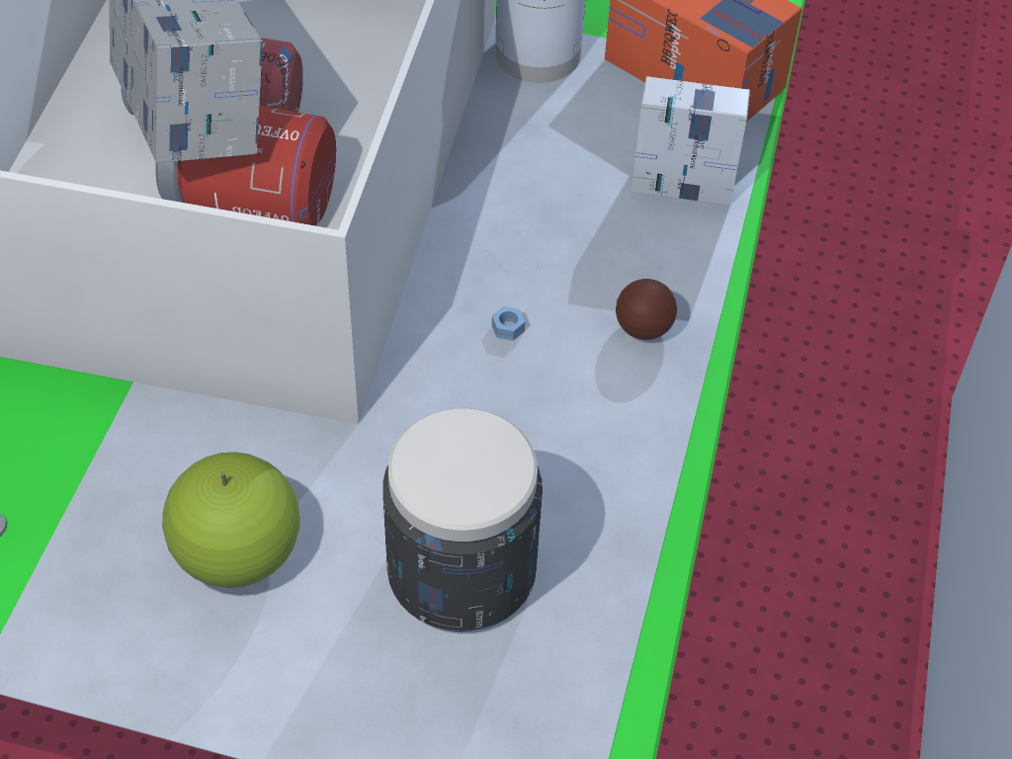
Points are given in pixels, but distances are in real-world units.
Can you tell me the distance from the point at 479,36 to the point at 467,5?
74mm

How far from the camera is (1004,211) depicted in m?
2.05

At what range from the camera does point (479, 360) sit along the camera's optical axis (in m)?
1.07

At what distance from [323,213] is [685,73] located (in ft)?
0.94

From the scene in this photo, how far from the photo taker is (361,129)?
1.19 meters

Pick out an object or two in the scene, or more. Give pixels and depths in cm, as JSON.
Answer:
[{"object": "jar", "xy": [264, 176], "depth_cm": 107.1}, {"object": "box", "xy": [689, 139], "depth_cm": 111.6}]

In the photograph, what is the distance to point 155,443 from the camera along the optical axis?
101.9cm

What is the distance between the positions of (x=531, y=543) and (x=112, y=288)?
0.29 metres

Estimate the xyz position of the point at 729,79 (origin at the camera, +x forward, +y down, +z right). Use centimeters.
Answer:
(117.0, -21.3, 15.9)

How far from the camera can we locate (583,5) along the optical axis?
1203 millimetres

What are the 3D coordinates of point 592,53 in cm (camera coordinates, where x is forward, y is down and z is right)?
(125.4, -24.7, 6.6)

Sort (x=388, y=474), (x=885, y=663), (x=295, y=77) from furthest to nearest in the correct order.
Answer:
(x=885, y=663) → (x=295, y=77) → (x=388, y=474)

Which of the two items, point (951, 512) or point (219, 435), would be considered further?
point (951, 512)

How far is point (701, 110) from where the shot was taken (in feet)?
3.59

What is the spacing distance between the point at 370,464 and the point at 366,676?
14.5cm

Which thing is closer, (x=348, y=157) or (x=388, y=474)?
(x=388, y=474)

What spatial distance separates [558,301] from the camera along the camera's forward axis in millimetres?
1099

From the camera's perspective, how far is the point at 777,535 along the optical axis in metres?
1.75
